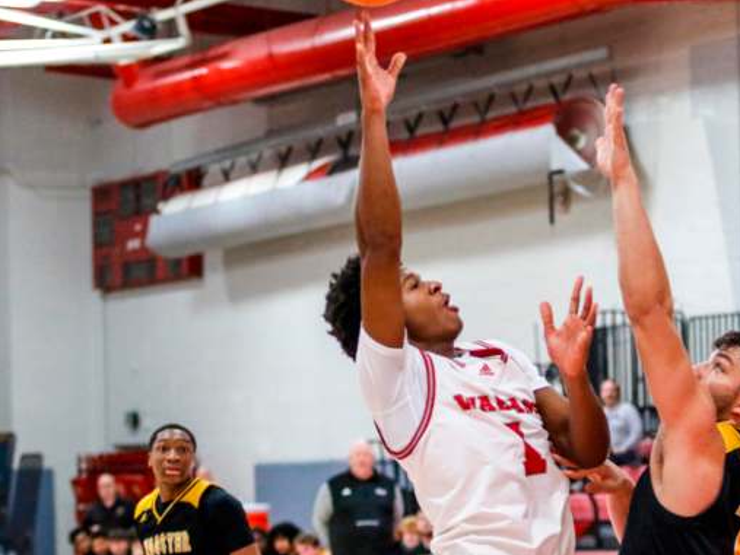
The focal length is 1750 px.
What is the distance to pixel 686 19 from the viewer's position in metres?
19.0

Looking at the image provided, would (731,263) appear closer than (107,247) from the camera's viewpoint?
Yes

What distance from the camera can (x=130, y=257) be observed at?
88.9 ft

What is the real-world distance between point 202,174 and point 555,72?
23.5ft

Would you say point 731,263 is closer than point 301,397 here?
Yes

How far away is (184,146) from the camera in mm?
26090

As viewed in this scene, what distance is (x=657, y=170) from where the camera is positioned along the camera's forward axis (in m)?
19.2

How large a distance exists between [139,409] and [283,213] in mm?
5397

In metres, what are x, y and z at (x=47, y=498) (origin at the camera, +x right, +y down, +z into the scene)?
(-4.84, 3.32, 26.61)

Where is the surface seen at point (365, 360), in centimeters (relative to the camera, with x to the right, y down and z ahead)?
(-1, 24, 513)

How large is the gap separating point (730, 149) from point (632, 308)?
14.3 metres

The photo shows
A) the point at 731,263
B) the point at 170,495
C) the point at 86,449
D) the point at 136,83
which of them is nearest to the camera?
the point at 170,495

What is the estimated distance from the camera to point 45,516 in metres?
26.5

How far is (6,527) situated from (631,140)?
10.1m

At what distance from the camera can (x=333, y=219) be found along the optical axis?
22.5 m

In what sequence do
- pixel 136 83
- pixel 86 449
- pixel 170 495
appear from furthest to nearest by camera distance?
pixel 86 449 > pixel 136 83 > pixel 170 495

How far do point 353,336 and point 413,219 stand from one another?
16.7 m

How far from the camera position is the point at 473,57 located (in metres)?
21.8

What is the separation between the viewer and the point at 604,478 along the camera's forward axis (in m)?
5.44

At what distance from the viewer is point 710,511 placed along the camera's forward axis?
481cm

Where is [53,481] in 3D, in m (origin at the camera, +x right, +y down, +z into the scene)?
(-4.81, 3.09, 26.95)

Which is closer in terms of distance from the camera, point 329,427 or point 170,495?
point 170,495

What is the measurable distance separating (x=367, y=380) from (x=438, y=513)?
502 millimetres
